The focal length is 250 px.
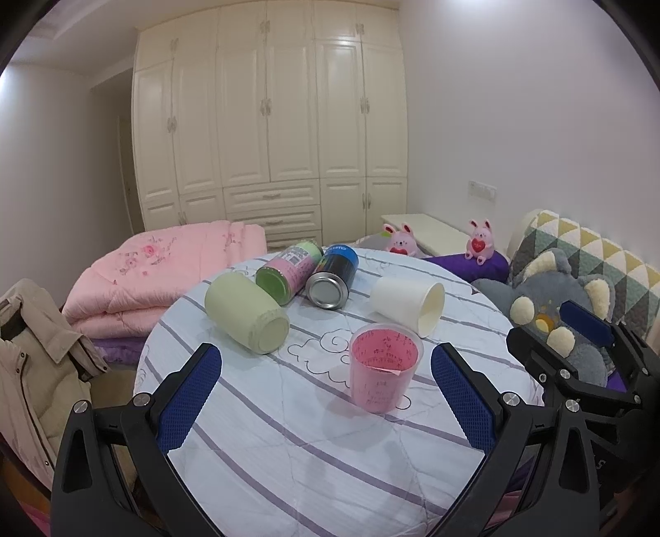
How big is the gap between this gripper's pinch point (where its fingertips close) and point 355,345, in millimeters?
103

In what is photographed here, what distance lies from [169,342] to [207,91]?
2.05 meters

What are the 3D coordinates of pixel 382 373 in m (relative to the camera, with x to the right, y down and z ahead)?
(0.044, 0.078, 0.181)

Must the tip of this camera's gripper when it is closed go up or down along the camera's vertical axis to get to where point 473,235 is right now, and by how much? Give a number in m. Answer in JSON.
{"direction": "up", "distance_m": 0.173}

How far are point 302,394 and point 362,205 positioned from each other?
2062 millimetres

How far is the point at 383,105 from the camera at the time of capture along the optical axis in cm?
178.4

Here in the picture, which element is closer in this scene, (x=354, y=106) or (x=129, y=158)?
(x=354, y=106)

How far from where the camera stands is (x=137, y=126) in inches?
56.77

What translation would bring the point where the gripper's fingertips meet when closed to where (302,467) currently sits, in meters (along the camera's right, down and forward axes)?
(-0.018, 0.126, 0.033)

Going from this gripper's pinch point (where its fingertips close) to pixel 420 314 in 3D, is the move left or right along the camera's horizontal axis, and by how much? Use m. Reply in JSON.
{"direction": "right", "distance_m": 0.112}

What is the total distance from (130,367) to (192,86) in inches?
78.74

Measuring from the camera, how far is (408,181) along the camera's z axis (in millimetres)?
2088

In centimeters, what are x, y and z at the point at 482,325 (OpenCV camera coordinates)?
(23.0, 7.7, 31.3)

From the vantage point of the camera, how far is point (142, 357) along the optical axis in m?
0.28

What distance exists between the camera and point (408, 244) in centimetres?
76.1

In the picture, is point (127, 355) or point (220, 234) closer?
point (127, 355)

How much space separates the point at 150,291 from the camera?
75.5 cm

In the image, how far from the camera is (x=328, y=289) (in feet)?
1.20

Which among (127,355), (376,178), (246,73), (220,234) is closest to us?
(127,355)

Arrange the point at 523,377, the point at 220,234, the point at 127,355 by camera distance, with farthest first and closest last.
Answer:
1. the point at 220,234
2. the point at 127,355
3. the point at 523,377

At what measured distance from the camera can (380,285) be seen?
342 mm

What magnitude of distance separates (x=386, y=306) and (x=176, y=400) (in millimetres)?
293

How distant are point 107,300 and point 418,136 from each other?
2.27 m

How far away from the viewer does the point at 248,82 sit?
4.993ft

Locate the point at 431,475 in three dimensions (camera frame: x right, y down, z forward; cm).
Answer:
(8.7, 16.6, 14.3)

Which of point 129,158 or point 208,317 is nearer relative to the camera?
point 208,317

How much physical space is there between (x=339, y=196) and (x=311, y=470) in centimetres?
207.8
